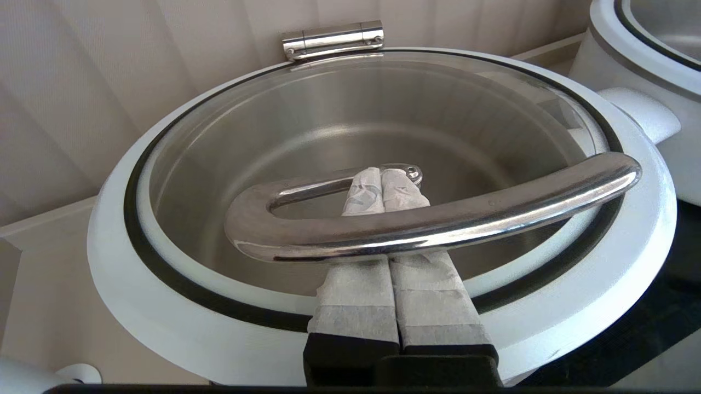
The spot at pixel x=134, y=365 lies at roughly 0.29 meters from the camera.
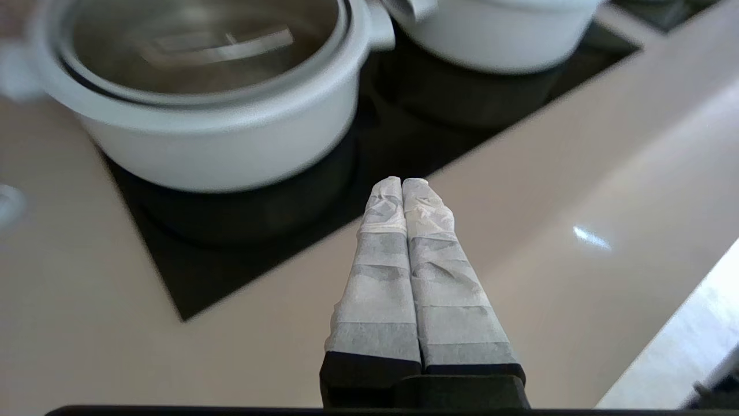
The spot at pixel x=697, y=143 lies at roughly 0.52 meters from the camera.
